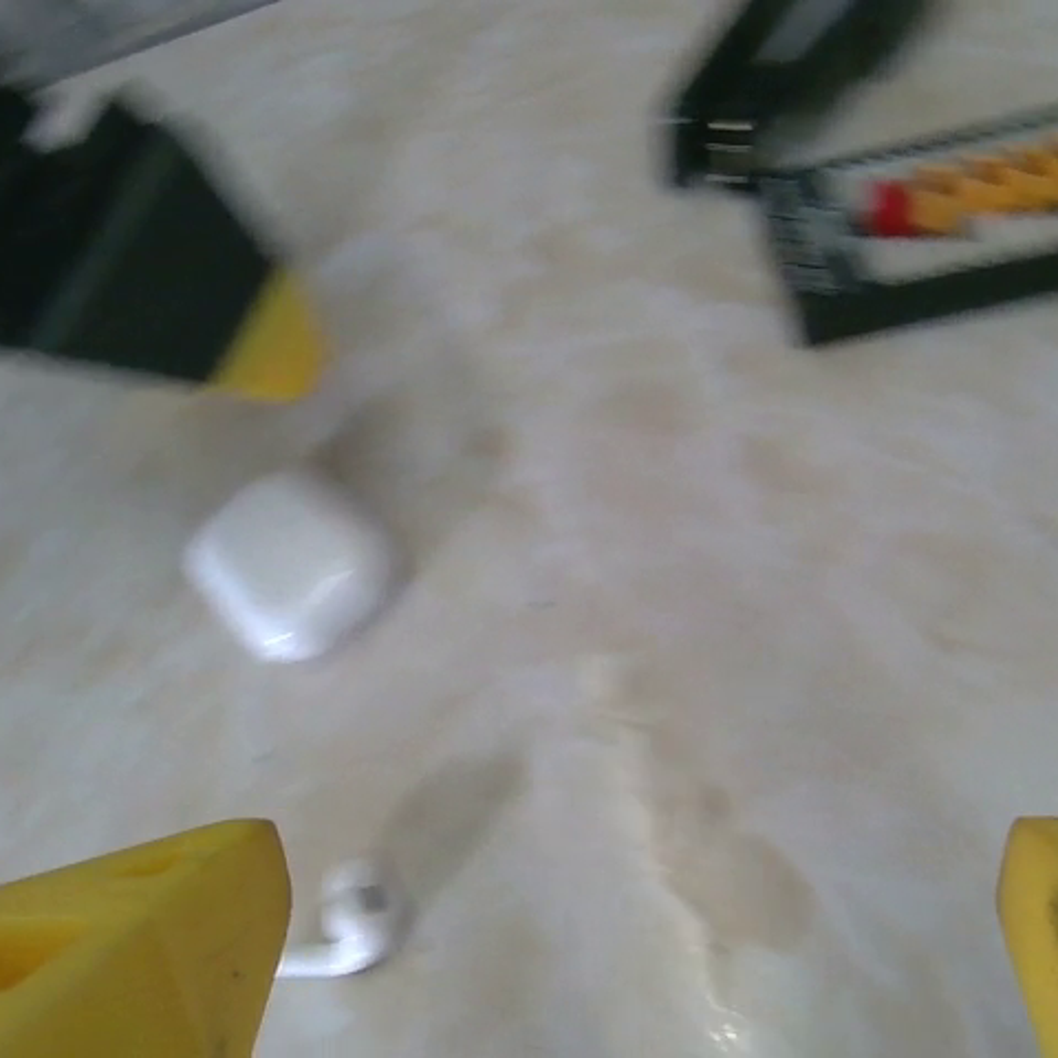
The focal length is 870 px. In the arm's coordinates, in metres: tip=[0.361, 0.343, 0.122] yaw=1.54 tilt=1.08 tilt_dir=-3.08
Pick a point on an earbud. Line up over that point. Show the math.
Earbud: at (362, 902)
Spot straight below the gripper: (723, 1002)
Error right in the picture ~ -0.079 m
Error up in the picture ~ 0.020 m
Picture right, in the arm's axes = (cos(yaw), sin(yaw)) = (cos(1.54), sin(1.54)) = (0.031, 1.000)
Picture up, in the arm's axes = (-sin(yaw), cos(yaw)) = (-1.000, 0.031)
Move = error right * picture right + error up * picture up = -0.079 * (0.031, 1.000) + 0.020 * (-1.000, 0.031) = (-0.022, -0.078) m
Goal = tip + move = (0.361, 0.343) + (-0.022, -0.078) = (0.339, 0.265) m
Length of the move = sqrt((-0.022)**2 + (-0.078)**2) = 0.081 m
Lined up already (within 0.02 m)? 0.081 >= 0.02, so no
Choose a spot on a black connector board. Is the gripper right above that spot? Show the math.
Black connector board: at (856, 285)
Spot straight below the gripper: (723, 1002)
Error right in the picture ~ 0.053 m
Error up in the picture ~ 0.186 m
Picture right, in the arm's axes = (cos(yaw), sin(yaw)) = (cos(1.54), sin(1.54)) = (0.031, 1.000)
Picture up, in the arm's axes = (-sin(yaw), cos(yaw)) = (-1.000, 0.031)
Move = error right * picture right + error up * picture up = 0.053 * (0.031, 1.000) + 0.186 * (-1.000, 0.031) = (-0.184, 0.059) m
Goal = tip + move = (0.361, 0.343) + (-0.184, 0.059) = (0.177, 0.402) m
Length of the move = sqrt((-0.184)**2 + 0.059**2) = 0.193 m
Lined up (within 0.02 m)? 0.193 >= 0.02, so no
